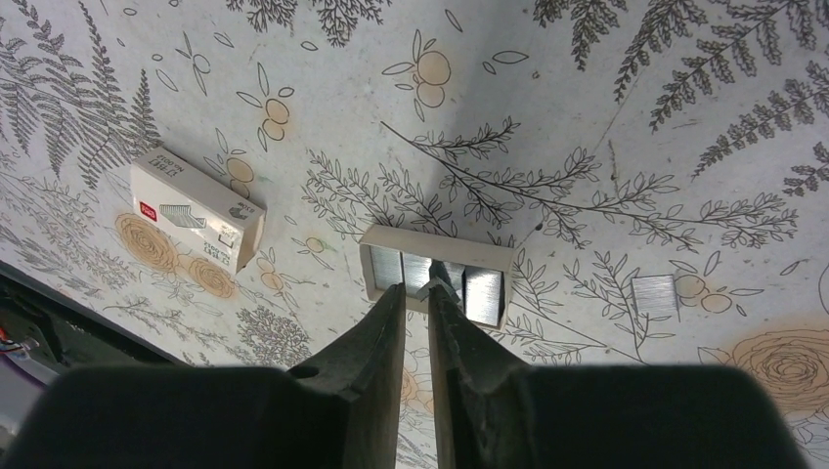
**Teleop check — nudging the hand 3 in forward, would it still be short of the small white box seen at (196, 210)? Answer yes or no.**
no

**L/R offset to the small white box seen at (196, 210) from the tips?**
Around 9.0 cm to the left.

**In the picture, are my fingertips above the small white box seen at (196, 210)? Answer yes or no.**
No.

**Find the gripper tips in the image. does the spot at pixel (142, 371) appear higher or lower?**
In the image, the spot at pixel (142, 371) appears lower than the gripper tips.

